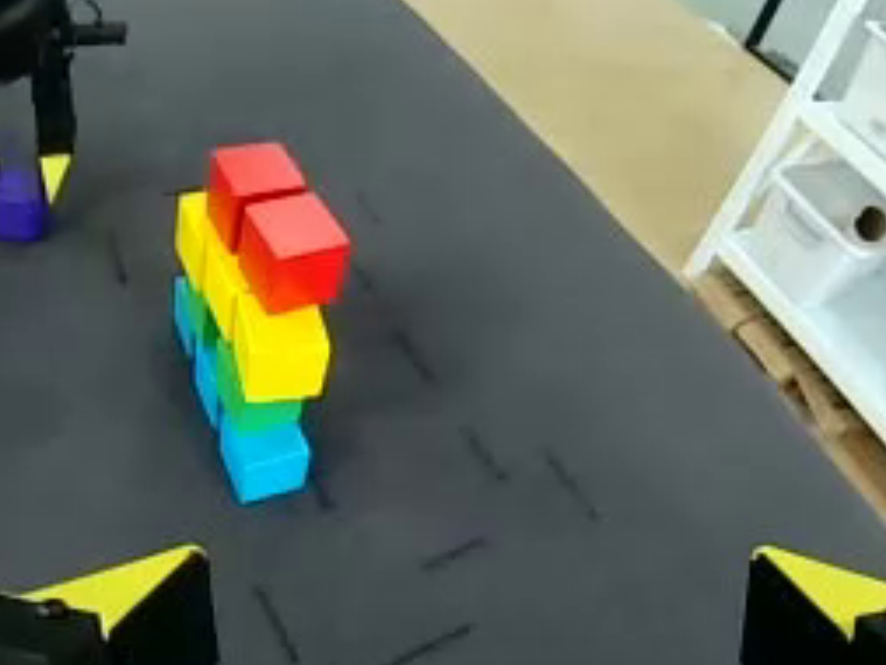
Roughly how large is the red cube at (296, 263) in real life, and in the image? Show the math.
True span ≈ 4.1 cm
Edges: (283, 196), (305, 306)
Span in pixels = √((305 - 283)² + (306 - 196)²) = 112 px
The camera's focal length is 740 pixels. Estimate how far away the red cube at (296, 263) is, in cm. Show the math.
Distance from the camera = focal length × true span / span in pixels = 740 × 4.1 / 112 = 27.1 cm
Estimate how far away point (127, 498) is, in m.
0.280
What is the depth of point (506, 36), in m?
2.513
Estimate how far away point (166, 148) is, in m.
0.447
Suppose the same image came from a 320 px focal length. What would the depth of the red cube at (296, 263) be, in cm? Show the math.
Distance from the camera = focal length × true span / span in pixels = 320 × 4.1 / 112 = 11.7 cm
